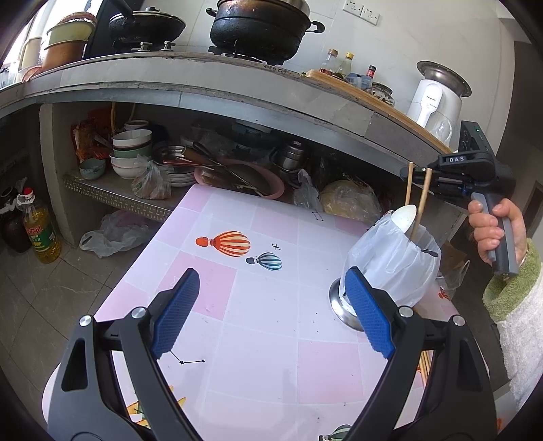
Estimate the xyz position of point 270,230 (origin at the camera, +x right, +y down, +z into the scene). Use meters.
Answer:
(-0.005, 0.030, 0.421)

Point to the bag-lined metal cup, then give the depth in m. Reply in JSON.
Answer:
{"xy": [390, 268], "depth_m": 0.211}

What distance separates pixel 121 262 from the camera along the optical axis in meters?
0.70

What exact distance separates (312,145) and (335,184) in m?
0.27

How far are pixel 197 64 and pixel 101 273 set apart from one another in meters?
0.83

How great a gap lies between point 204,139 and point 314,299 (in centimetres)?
67.3

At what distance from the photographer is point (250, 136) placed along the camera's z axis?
2.429 feet

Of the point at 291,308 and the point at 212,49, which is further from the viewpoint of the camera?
the point at 212,49

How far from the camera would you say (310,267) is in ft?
1.21

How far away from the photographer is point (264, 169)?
2.461 ft

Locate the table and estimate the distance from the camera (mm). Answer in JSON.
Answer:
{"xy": [271, 355], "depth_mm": 214}

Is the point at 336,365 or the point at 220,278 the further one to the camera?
the point at 220,278

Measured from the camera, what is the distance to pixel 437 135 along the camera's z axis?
472 mm

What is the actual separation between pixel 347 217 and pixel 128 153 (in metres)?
0.71

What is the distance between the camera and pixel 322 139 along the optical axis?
40.2 centimetres

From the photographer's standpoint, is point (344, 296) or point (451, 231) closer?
point (344, 296)

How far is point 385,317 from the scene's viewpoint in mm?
71

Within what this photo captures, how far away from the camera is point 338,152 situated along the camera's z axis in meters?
0.85

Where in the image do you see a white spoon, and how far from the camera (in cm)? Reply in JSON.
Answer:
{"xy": [406, 217], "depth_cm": 22.6}

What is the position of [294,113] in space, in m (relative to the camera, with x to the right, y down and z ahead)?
(0.038, -0.179, 0.333)
